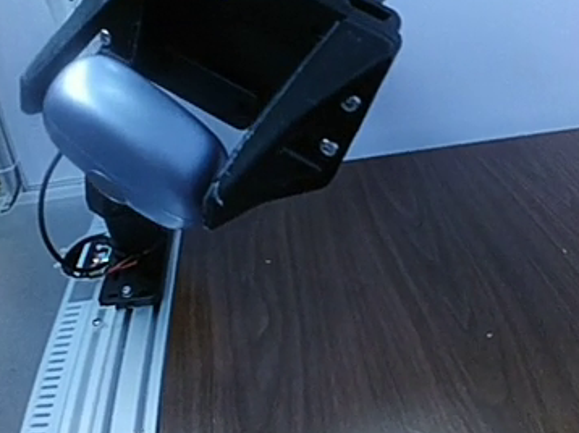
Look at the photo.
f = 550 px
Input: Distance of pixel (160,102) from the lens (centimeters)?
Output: Roughly 14.8 cm.
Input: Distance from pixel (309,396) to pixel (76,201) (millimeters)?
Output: Roughly 489 mm.
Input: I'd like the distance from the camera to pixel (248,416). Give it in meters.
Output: Roughly 0.423 m.
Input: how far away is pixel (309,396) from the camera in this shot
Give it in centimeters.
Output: Roughly 43.0 cm.
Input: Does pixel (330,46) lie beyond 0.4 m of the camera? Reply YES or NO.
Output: NO.
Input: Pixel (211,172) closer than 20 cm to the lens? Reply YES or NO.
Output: YES.
